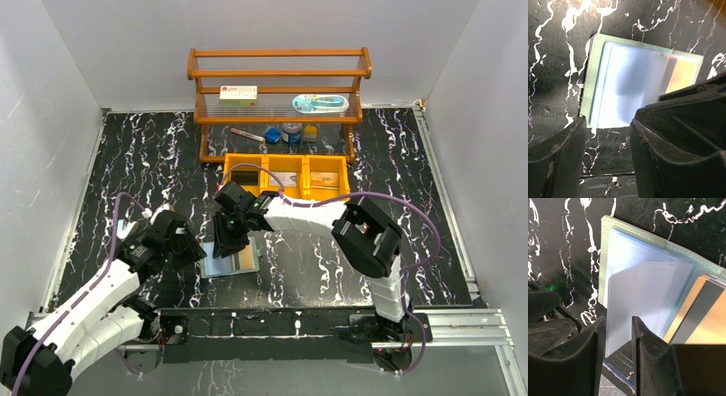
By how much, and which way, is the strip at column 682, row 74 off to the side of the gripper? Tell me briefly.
About 98 millimetres right, I think.

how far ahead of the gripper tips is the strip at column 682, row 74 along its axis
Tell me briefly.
92 millimetres from the fingertips.

